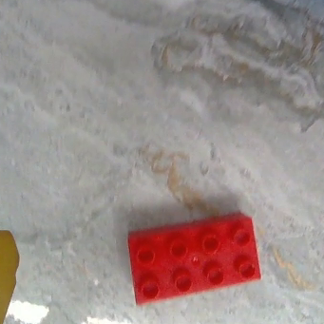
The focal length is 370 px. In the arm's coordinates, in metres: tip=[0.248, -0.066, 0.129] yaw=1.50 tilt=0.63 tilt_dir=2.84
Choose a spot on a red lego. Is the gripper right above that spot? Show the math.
Red lego: pixel (193, 257)
Going straight down, the gripper lands at: (159, 207)
Error right in the image: about 0.016 m
Error up in the image: about -0.023 m
Image right, in the arm's axes = (cos(yaw), sin(yaw)) = (cos(1.50), sin(1.50)) = (0.071, 0.997)
Image up, in the arm's axes = (-sin(yaw), cos(yaw)) = (-0.997, 0.071)
Move = error right * image right + error up * image up = 0.016 * (0.071, 0.997) + (-0.023) * (-0.997, 0.071) = (0.024, 0.014) m
Goal = tip + move = (0.248, -0.066) + (0.024, 0.014) = (0.272, -0.052) m
Distance to move = sqrt(0.024^2 + 0.014^2) = 0.028 m
Lined up (within 0.02 m)? 0.028 >= 0.02, so no
